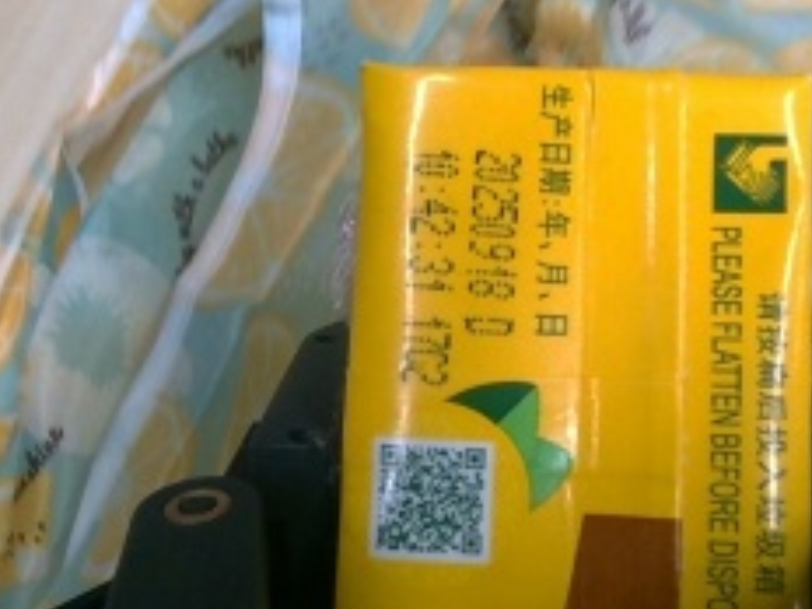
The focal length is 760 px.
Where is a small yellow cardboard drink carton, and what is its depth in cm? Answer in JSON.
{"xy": [579, 530], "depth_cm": 6.8}
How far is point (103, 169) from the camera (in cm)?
17.7
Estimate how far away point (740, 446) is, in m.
0.070
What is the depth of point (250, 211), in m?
0.148
